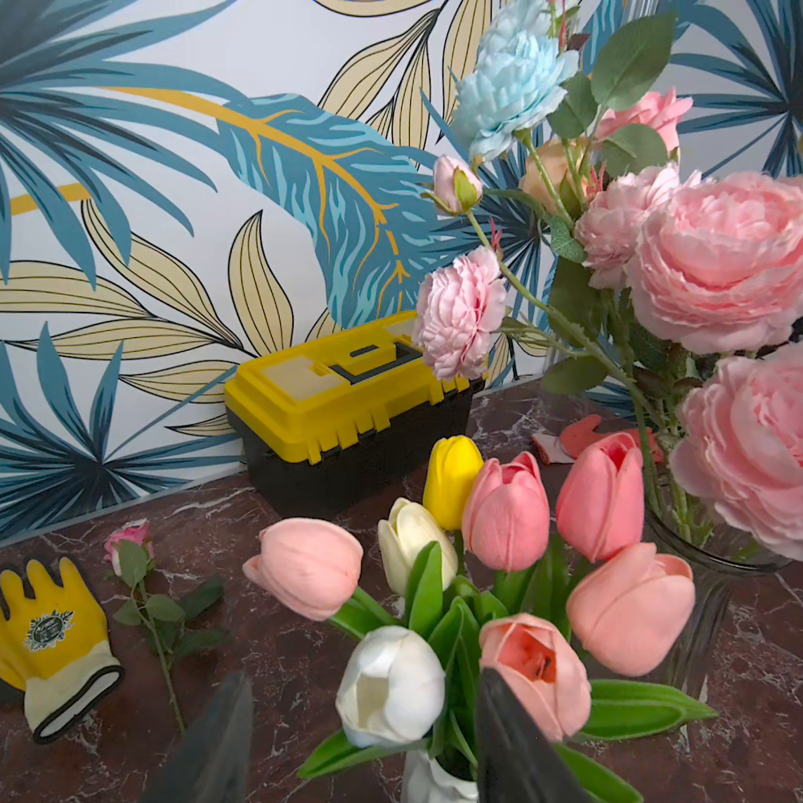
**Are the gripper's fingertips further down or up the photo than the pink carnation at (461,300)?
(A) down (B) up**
A

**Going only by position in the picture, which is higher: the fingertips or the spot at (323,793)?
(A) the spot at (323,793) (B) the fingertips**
B

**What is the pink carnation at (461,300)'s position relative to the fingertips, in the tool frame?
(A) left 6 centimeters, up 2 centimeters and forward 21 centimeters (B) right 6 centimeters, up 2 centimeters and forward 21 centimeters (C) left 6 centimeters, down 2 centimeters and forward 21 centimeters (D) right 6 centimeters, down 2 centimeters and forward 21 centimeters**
B

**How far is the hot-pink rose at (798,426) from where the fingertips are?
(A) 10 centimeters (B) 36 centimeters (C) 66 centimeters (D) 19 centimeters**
D

